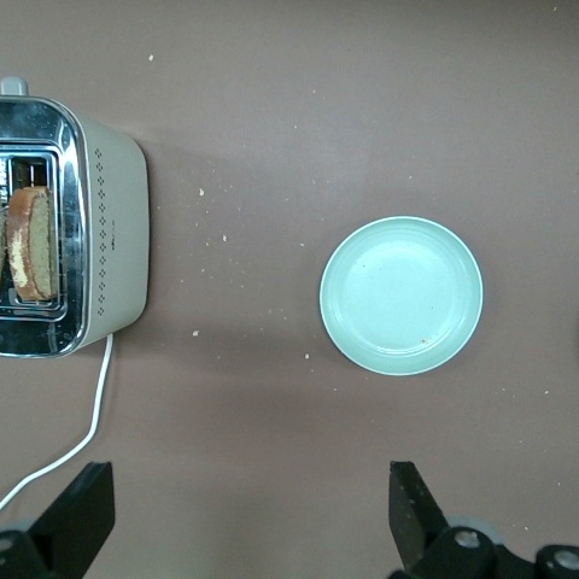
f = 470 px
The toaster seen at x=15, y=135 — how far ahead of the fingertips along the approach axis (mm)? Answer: 275 mm
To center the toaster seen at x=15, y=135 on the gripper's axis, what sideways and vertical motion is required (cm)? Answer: 23.4 cm to the left and 18.4 cm up
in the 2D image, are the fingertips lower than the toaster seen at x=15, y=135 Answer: yes
